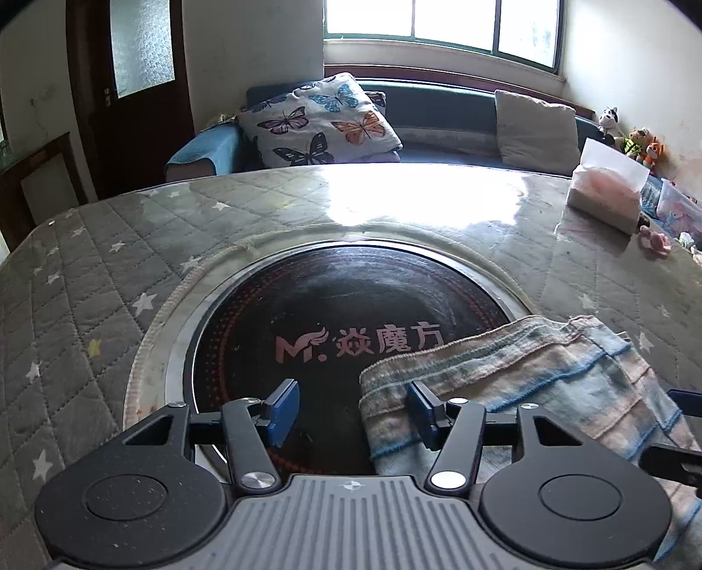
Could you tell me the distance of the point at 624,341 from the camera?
6.79 inches

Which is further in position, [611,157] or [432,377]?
[611,157]

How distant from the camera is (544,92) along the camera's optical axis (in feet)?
6.42

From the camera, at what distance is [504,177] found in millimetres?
445

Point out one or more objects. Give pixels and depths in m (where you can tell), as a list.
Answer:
- dark sofa [438, 99]: 1.449 m
- plain grey cushion [537, 127]: 1.440 m
- round dark hob [351, 333]: 0.219 m
- towel [526, 376]: 0.156 m
- butterfly-print cushion [320, 120]: 1.224 m
- wide window [443, 26]

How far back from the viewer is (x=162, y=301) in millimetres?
235

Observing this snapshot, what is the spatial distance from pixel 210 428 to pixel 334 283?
0.18 meters

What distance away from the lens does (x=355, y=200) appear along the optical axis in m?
0.36

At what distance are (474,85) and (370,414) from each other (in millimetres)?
2326

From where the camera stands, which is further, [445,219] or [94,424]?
[445,219]

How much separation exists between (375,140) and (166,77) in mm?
1539

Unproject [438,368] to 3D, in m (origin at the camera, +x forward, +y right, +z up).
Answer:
(0.168, 0.045, -0.033)

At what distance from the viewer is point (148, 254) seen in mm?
284

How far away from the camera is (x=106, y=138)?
60.24 inches

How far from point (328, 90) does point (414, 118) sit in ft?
1.68

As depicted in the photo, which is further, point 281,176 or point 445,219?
point 281,176

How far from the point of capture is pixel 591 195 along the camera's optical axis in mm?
357

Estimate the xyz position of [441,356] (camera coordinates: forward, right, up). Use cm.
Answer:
(17.2, 4.8, -2.7)
